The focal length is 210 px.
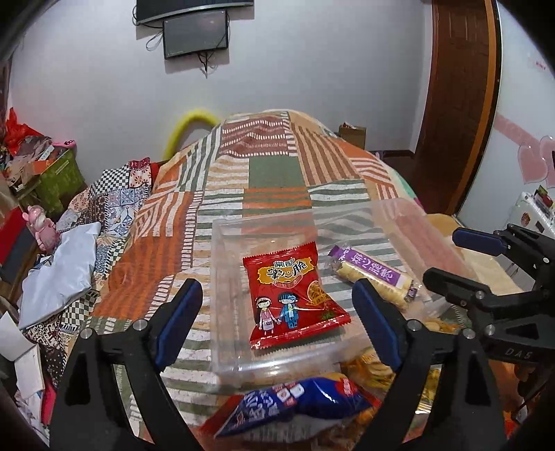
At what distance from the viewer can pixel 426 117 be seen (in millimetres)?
1575

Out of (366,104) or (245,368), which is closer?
(245,368)

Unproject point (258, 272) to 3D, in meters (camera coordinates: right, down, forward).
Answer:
(-0.022, 0.054, 0.234)

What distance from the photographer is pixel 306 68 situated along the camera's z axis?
1.204m

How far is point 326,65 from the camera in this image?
1.216 m

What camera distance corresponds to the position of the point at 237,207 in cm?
35.5

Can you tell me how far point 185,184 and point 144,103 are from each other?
3.852 feet

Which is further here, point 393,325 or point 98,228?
point 98,228

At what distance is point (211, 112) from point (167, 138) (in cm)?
36.0

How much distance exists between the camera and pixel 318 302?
187 mm

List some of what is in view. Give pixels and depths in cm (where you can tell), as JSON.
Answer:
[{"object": "wooden door", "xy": [458, 104]}, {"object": "patchwork bedspread", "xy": [271, 173], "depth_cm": 42.8}, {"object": "purple-labelled wafer roll pack", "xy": [375, 278]}, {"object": "grey bag", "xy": [59, 274]}, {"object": "red snack packet", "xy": [291, 295], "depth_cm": 20.0}, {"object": "clear plastic box", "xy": [222, 278]}]

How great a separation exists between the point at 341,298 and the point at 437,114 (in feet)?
7.223

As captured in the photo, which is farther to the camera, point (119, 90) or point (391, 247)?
point (119, 90)

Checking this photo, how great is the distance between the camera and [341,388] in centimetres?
9.7

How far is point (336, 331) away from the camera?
189 mm

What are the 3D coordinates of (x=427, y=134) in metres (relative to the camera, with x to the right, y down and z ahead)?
(1.527, -0.909, 1.640)

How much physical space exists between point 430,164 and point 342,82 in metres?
1.219

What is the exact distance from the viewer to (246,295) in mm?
236
